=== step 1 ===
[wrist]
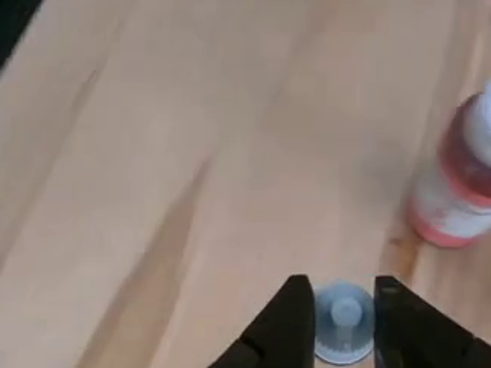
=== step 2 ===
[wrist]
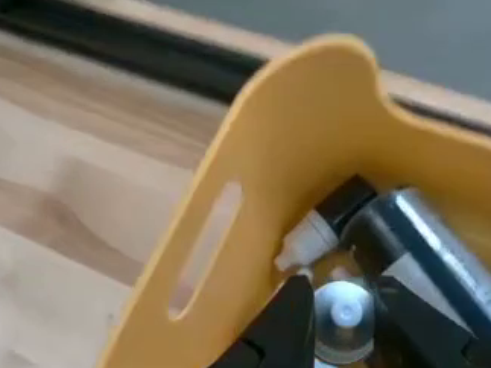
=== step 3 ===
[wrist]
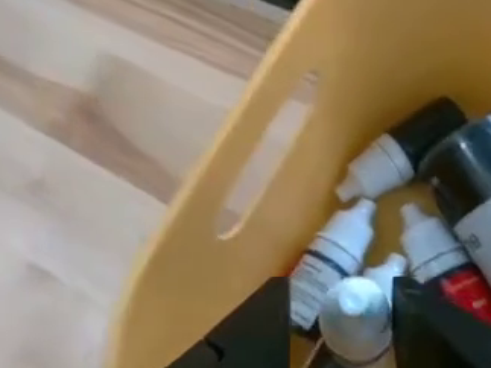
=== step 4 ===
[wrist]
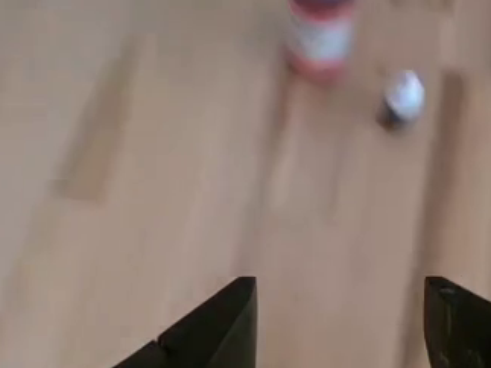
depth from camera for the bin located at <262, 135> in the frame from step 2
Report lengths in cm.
15.3 centimeters
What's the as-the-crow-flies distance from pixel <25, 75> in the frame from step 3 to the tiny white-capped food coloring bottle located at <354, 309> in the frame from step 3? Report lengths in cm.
18.8 centimeters
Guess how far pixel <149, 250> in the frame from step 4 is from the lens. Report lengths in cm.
28.5 centimeters
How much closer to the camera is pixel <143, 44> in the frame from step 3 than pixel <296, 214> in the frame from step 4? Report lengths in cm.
6.6 centimeters
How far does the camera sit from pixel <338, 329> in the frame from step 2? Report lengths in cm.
9.6 centimeters
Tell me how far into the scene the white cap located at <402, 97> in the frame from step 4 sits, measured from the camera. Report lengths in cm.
25.8 centimeters
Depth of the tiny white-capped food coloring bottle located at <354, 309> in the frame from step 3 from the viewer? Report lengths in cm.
10.0 centimeters
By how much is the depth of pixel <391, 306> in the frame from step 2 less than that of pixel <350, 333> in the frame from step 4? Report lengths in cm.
18.0 centimeters
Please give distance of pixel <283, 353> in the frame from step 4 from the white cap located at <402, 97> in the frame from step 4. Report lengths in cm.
15.3 centimeters
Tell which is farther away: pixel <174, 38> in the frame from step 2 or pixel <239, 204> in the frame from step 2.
pixel <174, 38> in the frame from step 2
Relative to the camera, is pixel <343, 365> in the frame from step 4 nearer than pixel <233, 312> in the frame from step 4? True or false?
false
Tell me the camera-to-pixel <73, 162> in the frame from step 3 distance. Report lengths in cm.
20.5 centimeters
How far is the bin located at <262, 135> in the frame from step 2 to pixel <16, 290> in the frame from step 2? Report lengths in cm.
14.0 centimeters
